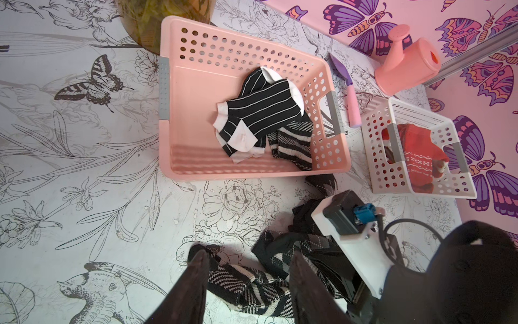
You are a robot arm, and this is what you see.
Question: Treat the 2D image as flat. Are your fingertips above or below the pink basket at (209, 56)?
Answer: Below.

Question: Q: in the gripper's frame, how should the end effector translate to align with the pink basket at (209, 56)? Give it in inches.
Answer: Left: 3 inches, up: 4 inches.

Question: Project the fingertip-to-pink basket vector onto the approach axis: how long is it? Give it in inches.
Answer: Approximately 11 inches.

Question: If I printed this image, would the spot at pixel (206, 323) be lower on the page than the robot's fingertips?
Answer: Yes.

